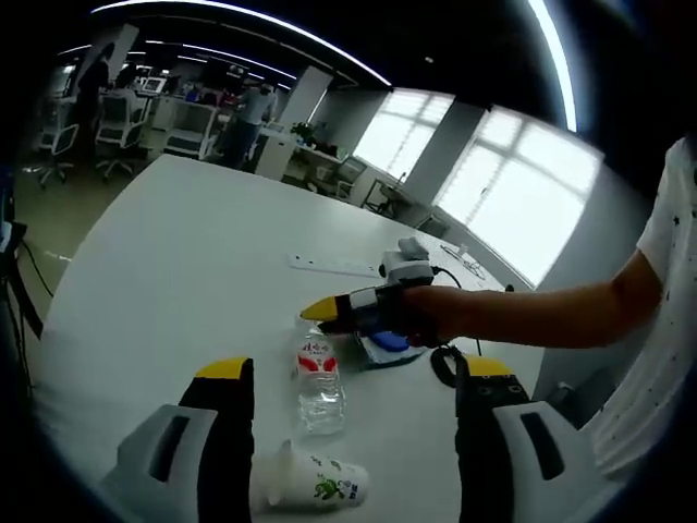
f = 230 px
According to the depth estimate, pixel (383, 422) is 0.26m from the camera.
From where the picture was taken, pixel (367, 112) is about 4.31m away.
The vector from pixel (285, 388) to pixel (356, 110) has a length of 5.69m.
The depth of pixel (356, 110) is 4.60m.
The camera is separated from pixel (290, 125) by 4.93m.
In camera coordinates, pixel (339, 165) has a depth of 3.31m.
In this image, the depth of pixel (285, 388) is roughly 0.25m.
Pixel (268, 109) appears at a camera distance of 2.10m.
